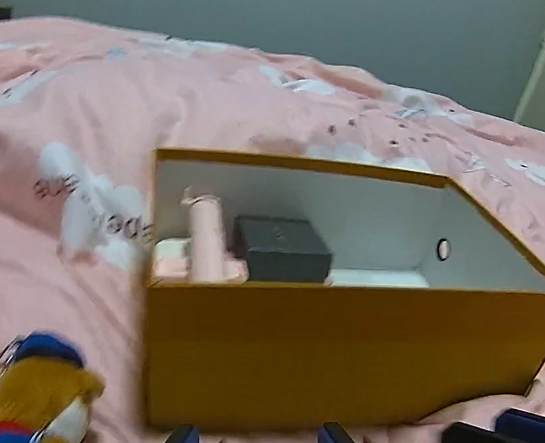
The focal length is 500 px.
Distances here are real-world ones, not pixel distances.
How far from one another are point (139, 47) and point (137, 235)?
1.954ft

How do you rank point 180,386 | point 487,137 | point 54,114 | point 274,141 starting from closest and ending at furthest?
point 180,386, point 54,114, point 274,141, point 487,137

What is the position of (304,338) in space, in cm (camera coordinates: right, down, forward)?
(1.8, 6.6, 27.9)

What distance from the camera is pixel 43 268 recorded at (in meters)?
0.37

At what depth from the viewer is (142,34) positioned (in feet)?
3.43

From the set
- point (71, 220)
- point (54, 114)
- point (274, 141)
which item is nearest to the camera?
point (71, 220)

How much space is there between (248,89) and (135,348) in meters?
0.41

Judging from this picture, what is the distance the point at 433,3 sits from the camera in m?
1.93

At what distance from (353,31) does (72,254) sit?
1879mm

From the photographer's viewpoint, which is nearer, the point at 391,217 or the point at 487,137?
the point at 391,217

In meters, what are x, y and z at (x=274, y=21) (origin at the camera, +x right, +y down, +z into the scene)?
(0.013, -0.843, 1.968)

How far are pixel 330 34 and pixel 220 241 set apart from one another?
6.008ft

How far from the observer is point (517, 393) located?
34.8 centimetres

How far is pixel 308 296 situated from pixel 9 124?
0.35 meters

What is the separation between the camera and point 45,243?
1.372ft

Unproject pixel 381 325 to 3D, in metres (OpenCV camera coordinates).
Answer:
(0.065, 0.060, 0.286)

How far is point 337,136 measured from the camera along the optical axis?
0.64m

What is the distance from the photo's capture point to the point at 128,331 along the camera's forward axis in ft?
1.21

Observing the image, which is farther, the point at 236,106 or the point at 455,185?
the point at 236,106

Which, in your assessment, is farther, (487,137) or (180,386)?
(487,137)

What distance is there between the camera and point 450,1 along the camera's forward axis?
1.92 metres

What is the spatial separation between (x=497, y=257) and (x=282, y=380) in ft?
0.79

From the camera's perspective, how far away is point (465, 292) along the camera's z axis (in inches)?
11.40
